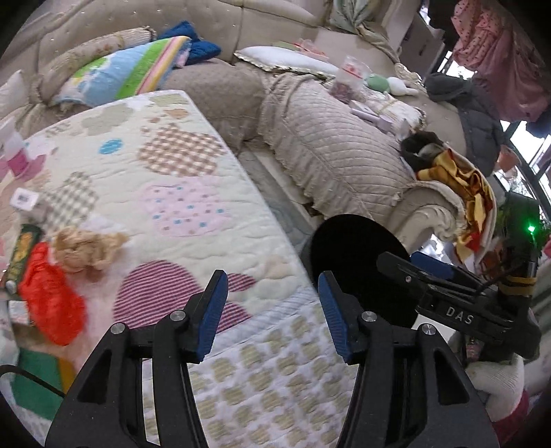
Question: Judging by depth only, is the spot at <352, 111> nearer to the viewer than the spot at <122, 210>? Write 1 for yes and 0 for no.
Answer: 0

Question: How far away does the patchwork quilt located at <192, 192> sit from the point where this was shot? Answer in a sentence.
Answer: It's about 9.1 in away.

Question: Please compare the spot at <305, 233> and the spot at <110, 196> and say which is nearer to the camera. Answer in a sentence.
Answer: The spot at <110, 196> is nearer.

